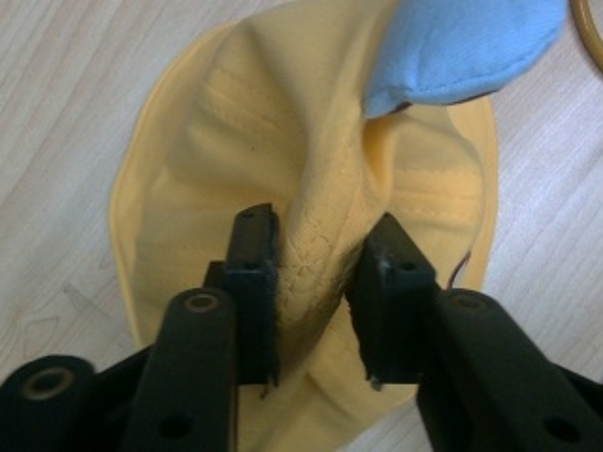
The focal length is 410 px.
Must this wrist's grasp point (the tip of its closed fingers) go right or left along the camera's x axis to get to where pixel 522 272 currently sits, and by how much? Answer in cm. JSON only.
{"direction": "right", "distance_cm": 10.7}

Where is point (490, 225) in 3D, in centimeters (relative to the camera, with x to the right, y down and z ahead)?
(9.1, 0.0, 20.4)

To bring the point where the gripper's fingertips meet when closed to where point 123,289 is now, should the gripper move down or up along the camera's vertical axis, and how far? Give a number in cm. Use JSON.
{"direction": "down", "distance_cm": 2.6}

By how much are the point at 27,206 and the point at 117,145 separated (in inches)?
2.43

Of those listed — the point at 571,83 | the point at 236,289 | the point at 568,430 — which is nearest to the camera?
the point at 568,430

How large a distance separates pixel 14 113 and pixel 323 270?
0.693ft

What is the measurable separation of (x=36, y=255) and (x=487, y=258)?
0.776 ft

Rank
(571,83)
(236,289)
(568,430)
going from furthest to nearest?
(571,83), (236,289), (568,430)

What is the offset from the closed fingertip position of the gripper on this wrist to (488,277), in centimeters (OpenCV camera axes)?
(9.1, 1.8, 9.4)

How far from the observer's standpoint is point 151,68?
206 mm

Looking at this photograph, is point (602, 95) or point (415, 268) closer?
point (415, 268)

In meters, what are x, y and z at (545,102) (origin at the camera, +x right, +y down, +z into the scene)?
(0.115, -0.059, 0.201)

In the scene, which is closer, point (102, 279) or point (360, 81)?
point (360, 81)

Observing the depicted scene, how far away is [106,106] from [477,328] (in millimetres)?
207

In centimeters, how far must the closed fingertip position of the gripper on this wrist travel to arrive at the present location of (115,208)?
13.5

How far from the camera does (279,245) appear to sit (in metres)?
0.092

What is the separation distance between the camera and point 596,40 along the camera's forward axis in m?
0.196

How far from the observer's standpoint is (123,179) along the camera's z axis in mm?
206

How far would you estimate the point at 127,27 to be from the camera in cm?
20.4

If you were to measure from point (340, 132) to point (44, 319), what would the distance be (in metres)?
0.212

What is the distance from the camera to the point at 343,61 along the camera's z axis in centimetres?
8.8

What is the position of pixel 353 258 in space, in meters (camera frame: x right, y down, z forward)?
(0.012, 0.007, 0.094)

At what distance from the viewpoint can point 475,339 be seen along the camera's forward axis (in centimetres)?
6.5

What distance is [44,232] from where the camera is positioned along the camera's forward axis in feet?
0.700

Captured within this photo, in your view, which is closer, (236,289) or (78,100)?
(236,289)

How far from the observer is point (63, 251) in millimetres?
214

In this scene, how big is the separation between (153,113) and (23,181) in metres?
0.083
